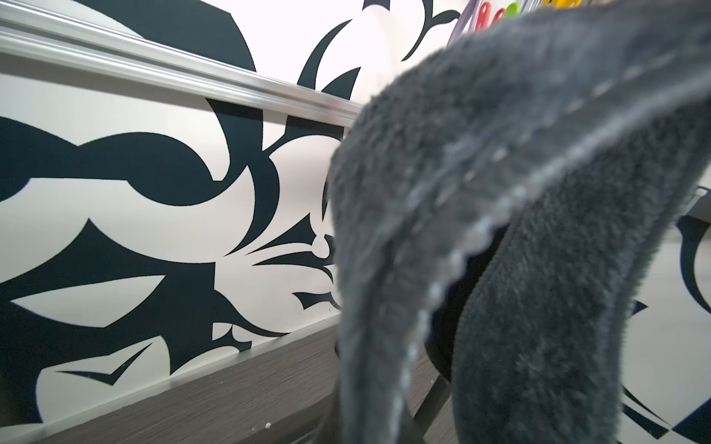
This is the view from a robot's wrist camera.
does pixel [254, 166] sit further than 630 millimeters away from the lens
no
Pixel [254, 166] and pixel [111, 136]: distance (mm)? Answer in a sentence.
Pixel [254, 166] and pixel [111, 136] sit about 134 millimeters from each other.
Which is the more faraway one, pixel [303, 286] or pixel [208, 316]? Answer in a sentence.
In this photo, of pixel [303, 286] and pixel [208, 316], the more distant one is pixel [303, 286].
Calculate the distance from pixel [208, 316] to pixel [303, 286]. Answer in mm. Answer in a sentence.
From pixel [208, 316] to pixel [303, 286] it is 159 millimeters.
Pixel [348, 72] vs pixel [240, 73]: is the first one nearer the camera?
no
